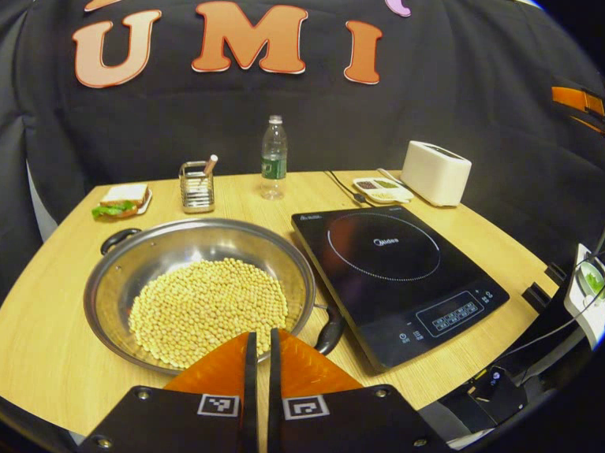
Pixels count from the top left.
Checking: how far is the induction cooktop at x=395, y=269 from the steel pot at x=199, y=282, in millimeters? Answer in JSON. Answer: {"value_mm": 274}
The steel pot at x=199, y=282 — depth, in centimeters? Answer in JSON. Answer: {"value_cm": 31.4}
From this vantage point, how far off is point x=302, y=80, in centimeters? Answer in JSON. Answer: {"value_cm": 71.5}
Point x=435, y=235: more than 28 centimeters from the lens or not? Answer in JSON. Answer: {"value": true}
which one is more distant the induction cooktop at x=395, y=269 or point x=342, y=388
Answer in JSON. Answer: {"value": "induction cooktop at x=395, y=269"}
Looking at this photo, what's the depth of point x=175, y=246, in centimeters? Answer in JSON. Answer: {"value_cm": 33.1}
